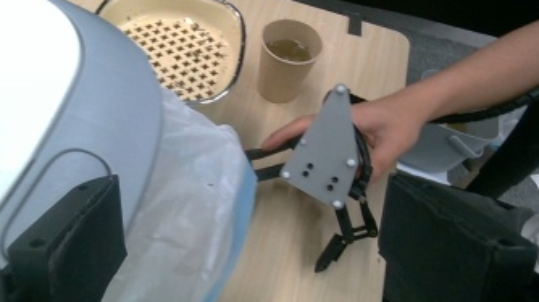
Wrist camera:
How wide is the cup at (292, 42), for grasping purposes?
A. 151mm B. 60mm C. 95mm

B. 60mm

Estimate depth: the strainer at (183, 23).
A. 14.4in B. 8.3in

A. 14.4in

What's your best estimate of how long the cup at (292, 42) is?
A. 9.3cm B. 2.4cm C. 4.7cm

A. 9.3cm

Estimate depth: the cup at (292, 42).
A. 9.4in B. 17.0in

B. 17.0in

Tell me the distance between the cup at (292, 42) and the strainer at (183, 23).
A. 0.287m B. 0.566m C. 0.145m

C. 0.145m

